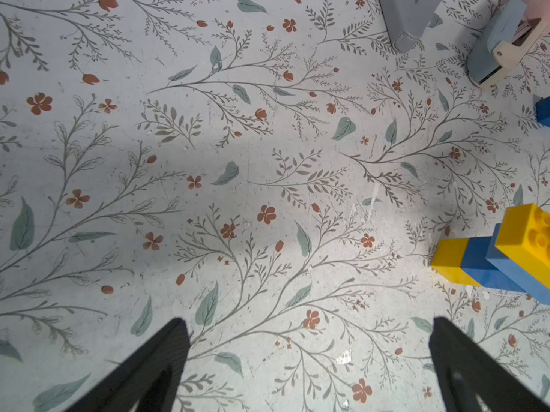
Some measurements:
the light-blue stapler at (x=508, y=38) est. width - 5.9 centimetres.
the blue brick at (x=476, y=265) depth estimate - 22.3 centimetres.
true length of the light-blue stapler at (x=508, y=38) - 10.8 centimetres.
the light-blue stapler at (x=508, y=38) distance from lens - 33.6 centimetres.
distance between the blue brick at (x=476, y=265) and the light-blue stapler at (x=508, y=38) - 30.0 centimetres.
